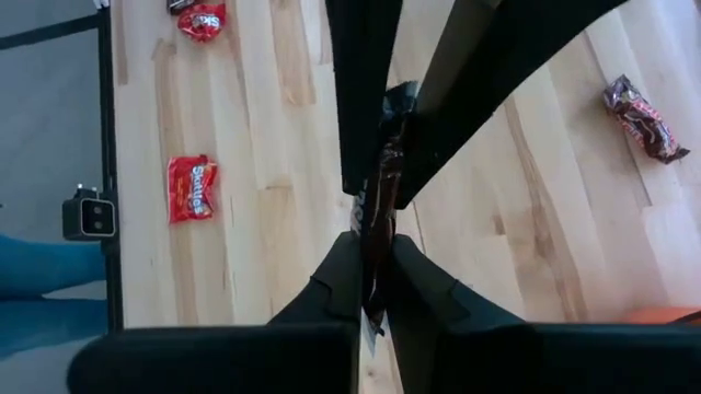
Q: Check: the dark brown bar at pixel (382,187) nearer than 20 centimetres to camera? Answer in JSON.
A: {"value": true}
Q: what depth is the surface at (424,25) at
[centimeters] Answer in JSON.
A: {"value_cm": 42.4}
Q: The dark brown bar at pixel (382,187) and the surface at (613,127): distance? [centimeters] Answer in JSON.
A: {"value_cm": 39.8}
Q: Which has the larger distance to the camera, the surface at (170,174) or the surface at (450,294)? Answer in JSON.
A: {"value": "surface at (170,174)"}
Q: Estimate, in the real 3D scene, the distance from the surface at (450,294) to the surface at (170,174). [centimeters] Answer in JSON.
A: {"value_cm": 44.0}
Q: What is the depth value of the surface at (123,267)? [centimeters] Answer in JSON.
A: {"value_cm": 43.3}
